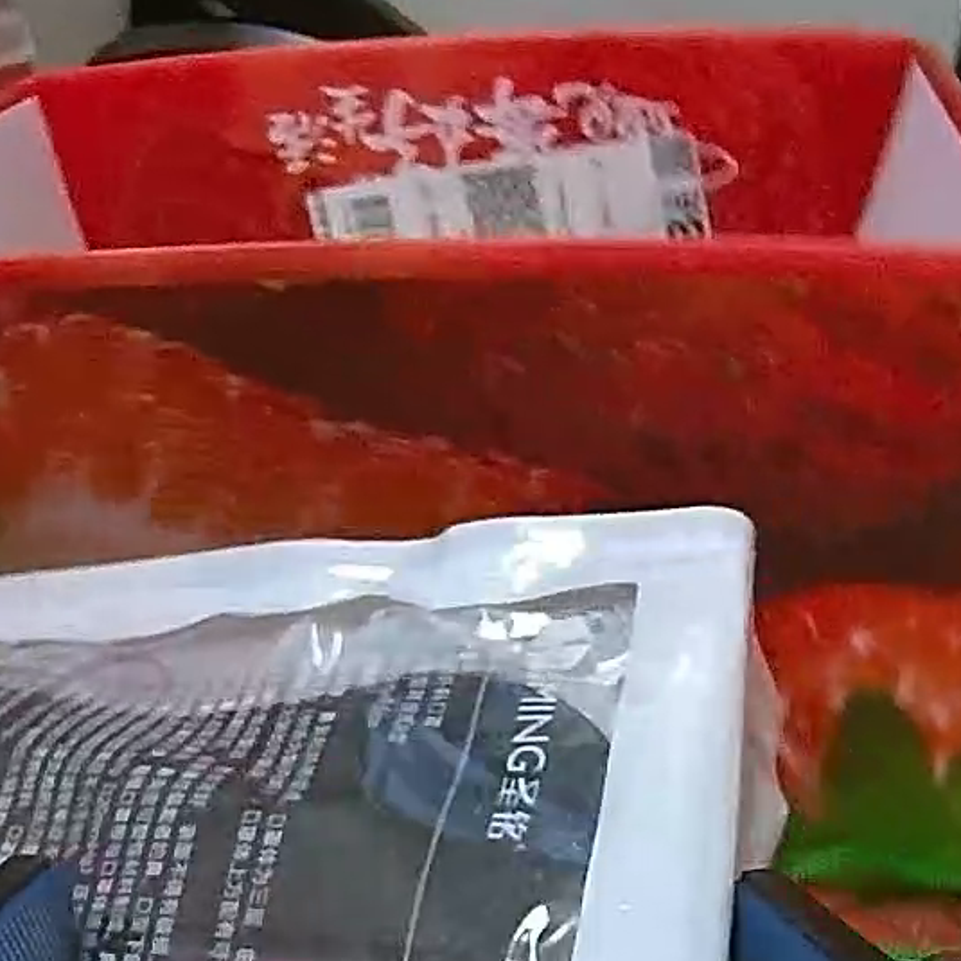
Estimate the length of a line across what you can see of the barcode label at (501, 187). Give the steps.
True size ≈ 12.6 cm
Opposite edges: (318, 188), (703, 186)
Apparent size = √((703 - 318)² + (188 - 186)²) = 385 px
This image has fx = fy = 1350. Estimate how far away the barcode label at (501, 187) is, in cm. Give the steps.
Distance = focal length × true size / apparent size = 1350 × 12.6 / 385 = 44.2 cm
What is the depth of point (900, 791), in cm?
23.2
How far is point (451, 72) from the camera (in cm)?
40.4
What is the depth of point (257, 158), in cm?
43.5
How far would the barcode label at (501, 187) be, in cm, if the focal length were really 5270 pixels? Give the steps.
Distance = focal length × true size / apparent size = 5270 × 12.6 / 385 = 172.5 cm
